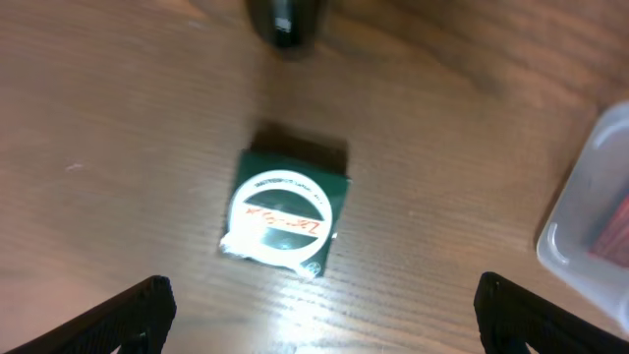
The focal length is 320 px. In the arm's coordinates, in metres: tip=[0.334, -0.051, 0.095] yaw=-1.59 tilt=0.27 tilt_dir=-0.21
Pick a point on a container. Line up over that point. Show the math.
Container: pixel (595, 192)
Where the gripper would land: (307, 212)
Gap right in the picture ~ 0.187 m
Gap up in the picture ~ 0.006 m
Picture right, in the arm's axes = (cos(yaw), sin(yaw)) = (cos(-1.59), sin(-1.59)) = (-0.019, -1.000)
Picture up, in the arm's axes = (-sin(yaw), cos(yaw)) = (1.000, -0.019)
Move = gap right * picture right + gap up * picture up = 0.187 * (-0.019, -1.000) + 0.006 * (1.000, -0.019) = (0.002, -0.187) m
New position = tip + move = (0.334, -0.051) + (0.002, -0.187) = (0.336, -0.238) m
Distance to move = sqrt(0.002**2 + (-0.187)**2) = 0.187 m
Lined up before the move (within 0.02 m)? 0.187 >= 0.02, so no
